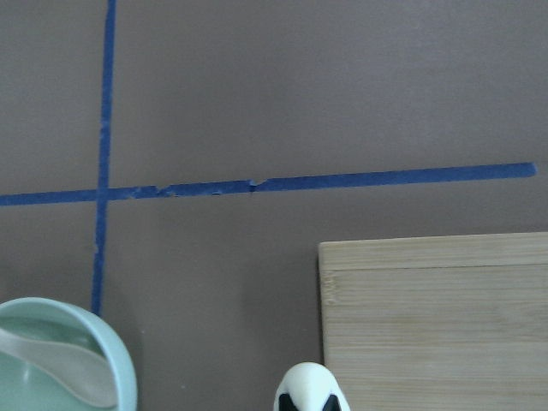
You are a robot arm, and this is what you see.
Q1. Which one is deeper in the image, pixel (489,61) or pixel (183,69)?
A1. pixel (183,69)

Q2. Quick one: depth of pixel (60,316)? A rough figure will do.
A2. 28 centimeters

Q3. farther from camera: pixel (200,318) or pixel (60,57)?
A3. pixel (60,57)

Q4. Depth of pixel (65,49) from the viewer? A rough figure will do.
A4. 36 centimeters

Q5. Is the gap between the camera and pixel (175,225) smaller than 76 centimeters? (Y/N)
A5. Y

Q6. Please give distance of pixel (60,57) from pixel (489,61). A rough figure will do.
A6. 36 centimeters

